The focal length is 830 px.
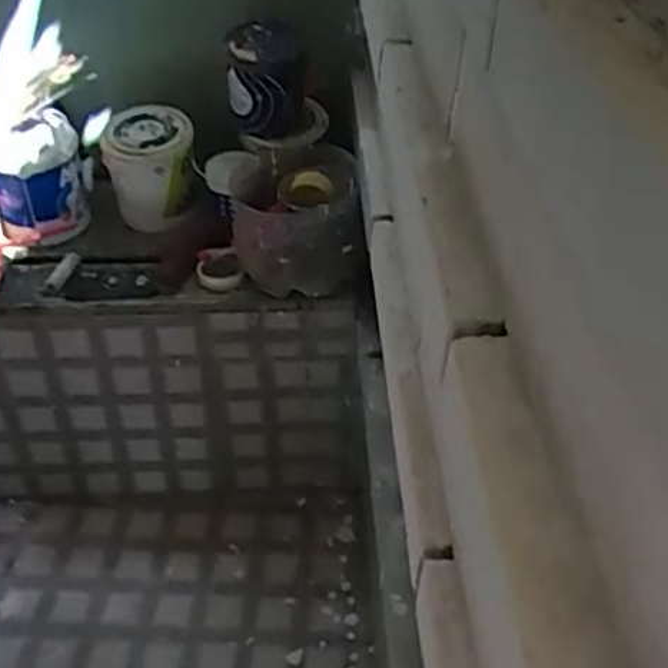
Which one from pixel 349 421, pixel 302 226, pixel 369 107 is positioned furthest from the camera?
pixel 349 421

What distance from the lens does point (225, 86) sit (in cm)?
147.8

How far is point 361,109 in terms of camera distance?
5.260 feet

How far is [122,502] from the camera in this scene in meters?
1.82

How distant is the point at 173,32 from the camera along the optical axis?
1.50 metres

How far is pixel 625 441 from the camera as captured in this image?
422 mm

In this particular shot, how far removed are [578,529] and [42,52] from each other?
4.709ft

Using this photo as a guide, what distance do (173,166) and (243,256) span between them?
229mm

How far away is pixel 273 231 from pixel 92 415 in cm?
54.3

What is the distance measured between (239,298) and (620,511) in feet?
3.78

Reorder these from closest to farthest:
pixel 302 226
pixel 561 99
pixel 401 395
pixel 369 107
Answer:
pixel 561 99 → pixel 401 395 → pixel 302 226 → pixel 369 107

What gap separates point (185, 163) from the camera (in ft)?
5.18

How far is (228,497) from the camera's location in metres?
1.83

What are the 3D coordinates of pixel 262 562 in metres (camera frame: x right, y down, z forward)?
(-0.152, 0.486, 1.810)

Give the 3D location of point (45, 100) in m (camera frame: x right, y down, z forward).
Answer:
(-0.538, -0.435, 1.543)

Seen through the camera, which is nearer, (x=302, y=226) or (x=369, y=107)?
(x=302, y=226)

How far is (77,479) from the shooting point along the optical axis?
1.78 meters

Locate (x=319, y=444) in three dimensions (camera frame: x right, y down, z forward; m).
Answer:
(-0.031, 0.238, 1.826)

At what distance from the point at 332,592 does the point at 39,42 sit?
4.002 ft

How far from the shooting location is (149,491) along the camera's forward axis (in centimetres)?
182.7

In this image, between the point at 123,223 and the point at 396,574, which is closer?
the point at 396,574

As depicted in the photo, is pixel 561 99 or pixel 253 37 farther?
pixel 253 37

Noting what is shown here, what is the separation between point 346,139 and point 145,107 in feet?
1.28
